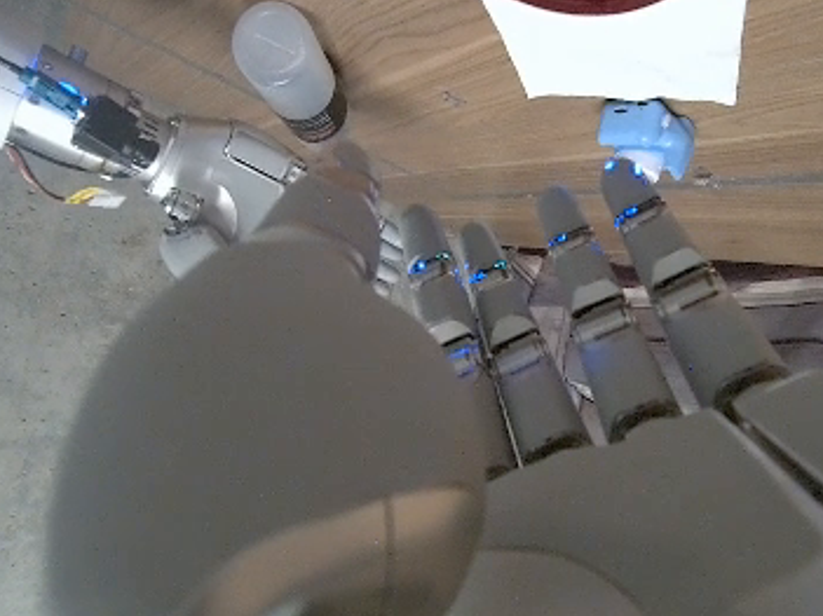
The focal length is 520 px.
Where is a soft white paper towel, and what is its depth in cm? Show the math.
Pixel: (662, 50)
Edge pixels: (515, 65), (744, 5)
Size in pixels = √((744 − 515)² + (65 − 5)²) = 237 px
True size ≈ 15.6 cm
Distance = focal length × true size ÷ size in pixels = 520 × 15.6 ÷ 237 = 34.2 cm
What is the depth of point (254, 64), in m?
0.367
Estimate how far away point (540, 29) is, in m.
0.328
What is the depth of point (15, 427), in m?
0.597
